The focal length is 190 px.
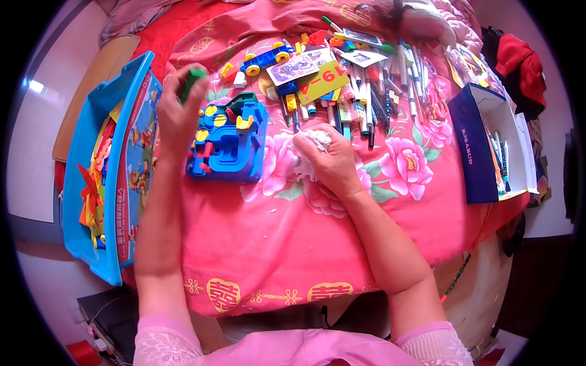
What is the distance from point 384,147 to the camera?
29.5 cm

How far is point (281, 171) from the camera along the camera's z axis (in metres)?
0.30

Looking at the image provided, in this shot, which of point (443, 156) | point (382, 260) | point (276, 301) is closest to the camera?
point (382, 260)

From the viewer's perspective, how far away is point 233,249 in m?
0.27

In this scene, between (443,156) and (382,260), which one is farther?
(443,156)

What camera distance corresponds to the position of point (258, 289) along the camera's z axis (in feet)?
0.84

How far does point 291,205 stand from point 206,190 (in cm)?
14.8

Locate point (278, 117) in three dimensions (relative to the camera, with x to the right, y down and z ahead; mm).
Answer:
(-25, -105, 318)

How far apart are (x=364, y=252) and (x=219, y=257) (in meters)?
0.23

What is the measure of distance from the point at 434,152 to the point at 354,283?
28.7cm

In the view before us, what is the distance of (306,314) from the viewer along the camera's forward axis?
63.2 cm

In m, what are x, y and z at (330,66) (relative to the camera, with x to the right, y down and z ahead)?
(0.068, -0.200, 0.293)

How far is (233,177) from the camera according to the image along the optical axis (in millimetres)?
287

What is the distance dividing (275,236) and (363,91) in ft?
0.95

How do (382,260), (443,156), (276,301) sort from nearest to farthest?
(382,260)
(276,301)
(443,156)

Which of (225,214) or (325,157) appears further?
(225,214)

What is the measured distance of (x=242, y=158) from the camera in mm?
251

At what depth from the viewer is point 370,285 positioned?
0.27 metres

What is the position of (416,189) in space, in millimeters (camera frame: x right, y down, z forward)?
(218, 22, 279)

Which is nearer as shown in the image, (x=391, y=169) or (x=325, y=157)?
(x=325, y=157)

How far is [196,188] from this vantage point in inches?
11.65

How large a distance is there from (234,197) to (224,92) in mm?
214

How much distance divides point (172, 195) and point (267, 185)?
5.86 inches
